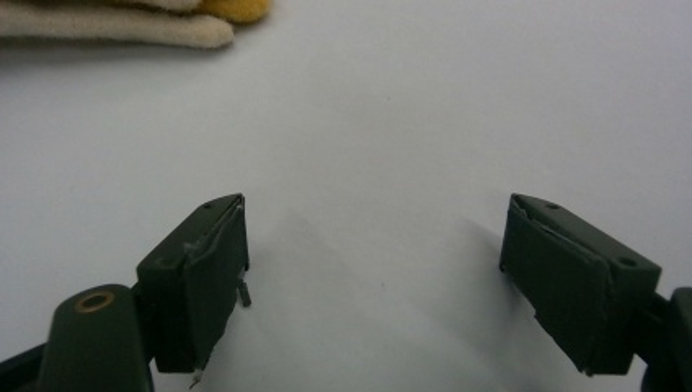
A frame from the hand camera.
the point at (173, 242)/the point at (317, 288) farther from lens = The point at (317, 288).
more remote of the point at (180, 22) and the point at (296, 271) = The point at (180, 22).
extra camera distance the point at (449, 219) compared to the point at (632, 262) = 40 mm.
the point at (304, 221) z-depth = 111 mm.
